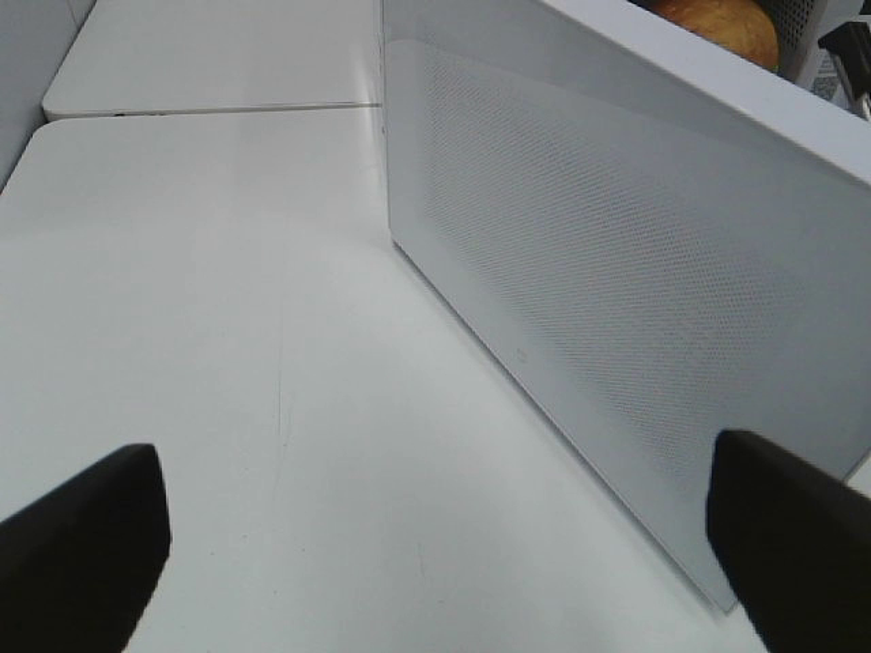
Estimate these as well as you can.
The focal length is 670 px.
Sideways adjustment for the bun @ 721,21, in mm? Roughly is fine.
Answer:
right: 191 millimeters
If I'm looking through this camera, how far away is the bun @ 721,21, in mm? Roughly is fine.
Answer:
437 millimeters
